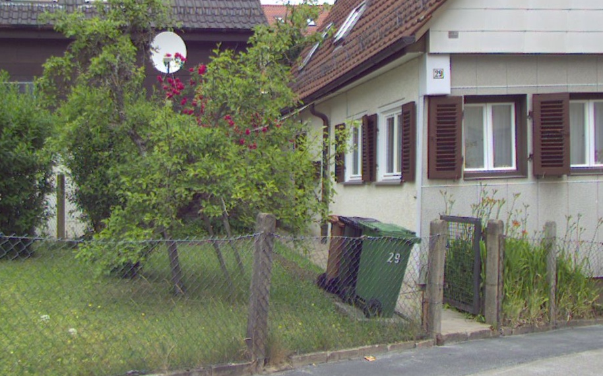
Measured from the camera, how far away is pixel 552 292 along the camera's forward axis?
841cm

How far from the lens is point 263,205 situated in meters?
6.47

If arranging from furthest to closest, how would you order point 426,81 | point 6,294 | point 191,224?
point 191,224, point 426,81, point 6,294

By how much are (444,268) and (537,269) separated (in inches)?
41.0

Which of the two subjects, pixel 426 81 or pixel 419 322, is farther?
pixel 426 81

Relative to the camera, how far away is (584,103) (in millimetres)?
9672

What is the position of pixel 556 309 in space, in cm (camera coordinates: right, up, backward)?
(307, -145, -843)

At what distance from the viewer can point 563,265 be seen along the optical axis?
8.39m

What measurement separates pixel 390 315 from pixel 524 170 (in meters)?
3.61

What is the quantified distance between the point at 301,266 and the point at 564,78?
428 centimetres

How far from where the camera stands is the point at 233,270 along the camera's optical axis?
8.38m

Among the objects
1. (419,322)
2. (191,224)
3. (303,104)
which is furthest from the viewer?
(303,104)

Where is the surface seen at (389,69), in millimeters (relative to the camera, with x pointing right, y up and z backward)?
(1248, 1661, -9910)

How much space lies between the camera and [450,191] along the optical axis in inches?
358

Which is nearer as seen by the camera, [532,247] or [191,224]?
[532,247]

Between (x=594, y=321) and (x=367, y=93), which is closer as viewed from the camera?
(x=594, y=321)

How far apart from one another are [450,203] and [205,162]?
4.10 meters

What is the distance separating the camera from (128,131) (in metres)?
7.12

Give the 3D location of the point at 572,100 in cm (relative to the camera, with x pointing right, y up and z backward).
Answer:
(378, 118, -996)

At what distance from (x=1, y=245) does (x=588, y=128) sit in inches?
339

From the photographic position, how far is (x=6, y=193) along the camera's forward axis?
860 cm

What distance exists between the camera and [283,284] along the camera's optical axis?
772 cm

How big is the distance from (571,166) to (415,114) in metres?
2.34
